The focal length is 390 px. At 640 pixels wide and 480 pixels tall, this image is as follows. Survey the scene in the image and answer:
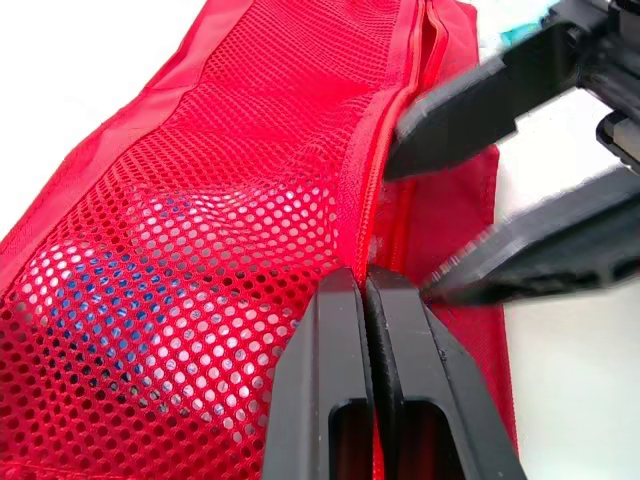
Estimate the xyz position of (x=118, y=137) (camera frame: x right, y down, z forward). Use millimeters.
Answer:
(-86, -44, 166)

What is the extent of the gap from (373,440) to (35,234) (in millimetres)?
128

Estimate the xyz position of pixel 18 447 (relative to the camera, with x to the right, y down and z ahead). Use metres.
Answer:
(-0.071, 0.048, 0.091)

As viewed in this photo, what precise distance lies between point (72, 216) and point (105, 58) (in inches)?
5.41

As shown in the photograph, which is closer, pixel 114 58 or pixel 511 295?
pixel 511 295

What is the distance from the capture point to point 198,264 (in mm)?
112

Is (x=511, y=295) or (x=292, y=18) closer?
(x=511, y=295)

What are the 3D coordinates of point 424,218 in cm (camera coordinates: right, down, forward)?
(3.7, -0.8, 14.3)

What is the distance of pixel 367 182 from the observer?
0.106 m

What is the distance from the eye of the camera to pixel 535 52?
11.6 cm

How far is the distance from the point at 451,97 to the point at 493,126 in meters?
0.021

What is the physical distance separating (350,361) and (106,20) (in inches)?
11.25

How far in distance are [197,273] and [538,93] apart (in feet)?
0.390

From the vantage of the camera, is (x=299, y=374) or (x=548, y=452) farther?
(x=548, y=452)

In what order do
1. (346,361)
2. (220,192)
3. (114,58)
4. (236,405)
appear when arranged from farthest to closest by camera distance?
(114,58) → (220,192) → (236,405) → (346,361)

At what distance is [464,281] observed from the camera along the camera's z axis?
0.100 meters

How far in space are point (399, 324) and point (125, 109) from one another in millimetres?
179

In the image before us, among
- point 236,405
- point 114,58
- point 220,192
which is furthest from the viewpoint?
point 114,58

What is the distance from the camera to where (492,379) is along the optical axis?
116mm

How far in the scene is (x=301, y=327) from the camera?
71 mm

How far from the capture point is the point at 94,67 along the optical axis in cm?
21.6

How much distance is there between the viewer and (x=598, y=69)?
0.116 meters

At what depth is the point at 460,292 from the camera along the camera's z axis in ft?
0.340
